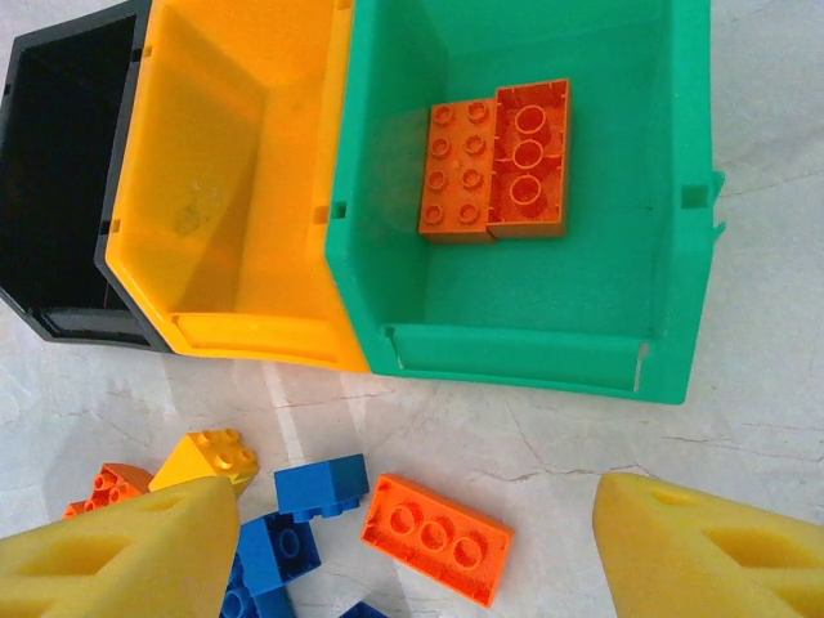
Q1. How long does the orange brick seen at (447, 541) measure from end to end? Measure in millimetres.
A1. 63 millimetres

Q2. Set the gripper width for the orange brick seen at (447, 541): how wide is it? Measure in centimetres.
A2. 3.4 centimetres

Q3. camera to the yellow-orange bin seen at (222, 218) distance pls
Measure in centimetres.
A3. 28.4 centimetres

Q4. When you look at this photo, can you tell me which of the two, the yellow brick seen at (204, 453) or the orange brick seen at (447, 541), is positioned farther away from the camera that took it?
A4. the yellow brick

